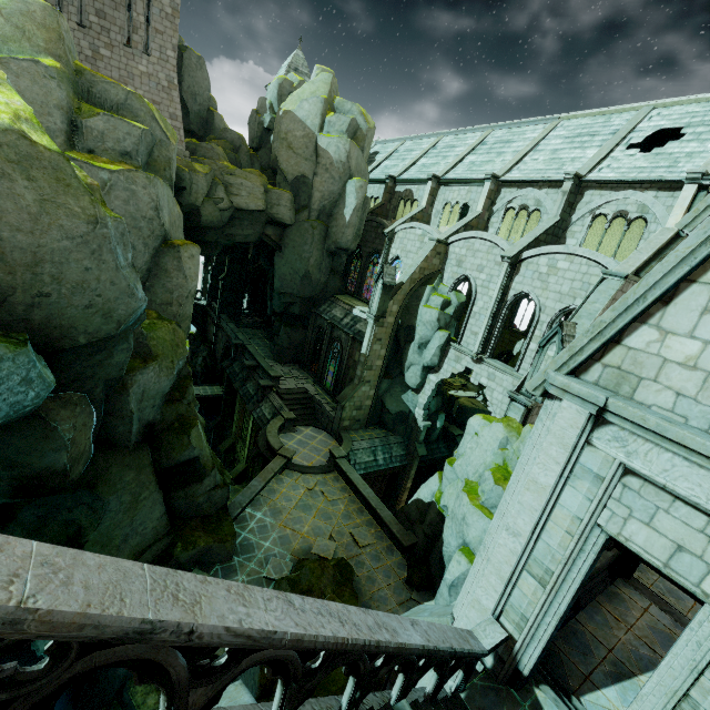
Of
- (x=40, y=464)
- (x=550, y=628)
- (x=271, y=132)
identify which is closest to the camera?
(x=550, y=628)

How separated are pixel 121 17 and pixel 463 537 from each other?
3305 centimetres

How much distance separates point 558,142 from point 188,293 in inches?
1045

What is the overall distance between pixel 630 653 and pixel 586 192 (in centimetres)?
2215

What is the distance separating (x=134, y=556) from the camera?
520 inches

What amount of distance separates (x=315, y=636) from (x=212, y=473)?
48.5 ft

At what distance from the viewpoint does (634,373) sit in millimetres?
4828

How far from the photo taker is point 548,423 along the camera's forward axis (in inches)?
219

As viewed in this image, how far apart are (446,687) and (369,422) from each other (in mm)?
21954

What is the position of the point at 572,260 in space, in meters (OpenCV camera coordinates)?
(11.29, -4.91, 18.39)

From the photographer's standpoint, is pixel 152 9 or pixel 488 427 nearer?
pixel 488 427

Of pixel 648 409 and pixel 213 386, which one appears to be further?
pixel 213 386

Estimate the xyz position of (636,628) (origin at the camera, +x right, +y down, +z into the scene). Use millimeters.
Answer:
(7154, 6957, 9031)

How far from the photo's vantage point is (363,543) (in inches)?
706

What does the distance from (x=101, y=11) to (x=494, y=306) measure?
28.3 metres

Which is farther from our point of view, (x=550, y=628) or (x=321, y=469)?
(x=321, y=469)

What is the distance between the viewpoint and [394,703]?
14.5 ft

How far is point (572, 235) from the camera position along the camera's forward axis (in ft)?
70.8

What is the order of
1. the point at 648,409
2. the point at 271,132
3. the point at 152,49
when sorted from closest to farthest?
the point at 648,409, the point at 152,49, the point at 271,132

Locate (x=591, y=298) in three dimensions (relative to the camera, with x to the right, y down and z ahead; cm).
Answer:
(1052, -249, 1577)

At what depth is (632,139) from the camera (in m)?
21.3

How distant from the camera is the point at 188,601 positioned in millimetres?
1967

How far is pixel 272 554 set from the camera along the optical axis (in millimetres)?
16109
